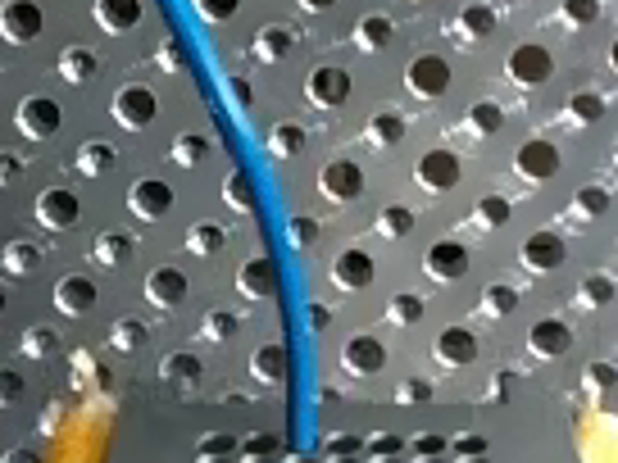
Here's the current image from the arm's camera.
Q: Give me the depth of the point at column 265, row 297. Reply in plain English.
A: That's 292 millimetres.
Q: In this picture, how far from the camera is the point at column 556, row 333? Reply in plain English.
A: 294 millimetres or so.
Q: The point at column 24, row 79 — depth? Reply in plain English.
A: Roughly 279 millimetres.
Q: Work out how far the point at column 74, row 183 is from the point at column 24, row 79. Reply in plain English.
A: approx 24 millimetres
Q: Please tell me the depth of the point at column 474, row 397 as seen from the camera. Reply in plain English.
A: The depth is 296 millimetres.
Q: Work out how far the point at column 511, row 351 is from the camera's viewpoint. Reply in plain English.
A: The camera is 292 millimetres from the point at column 511, row 351.
